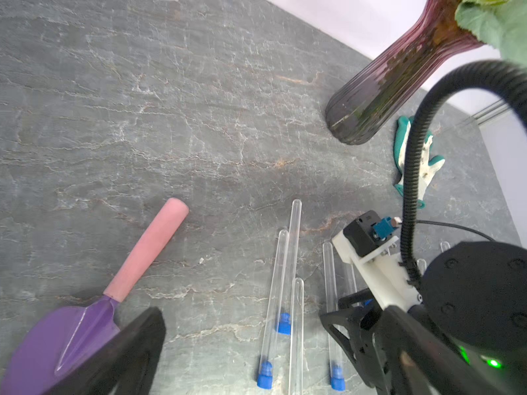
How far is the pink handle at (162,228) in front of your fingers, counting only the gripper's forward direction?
Around 123 millimetres

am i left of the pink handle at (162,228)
Nope

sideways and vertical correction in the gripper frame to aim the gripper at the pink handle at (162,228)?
105 millimetres to the left, 41 millimetres down

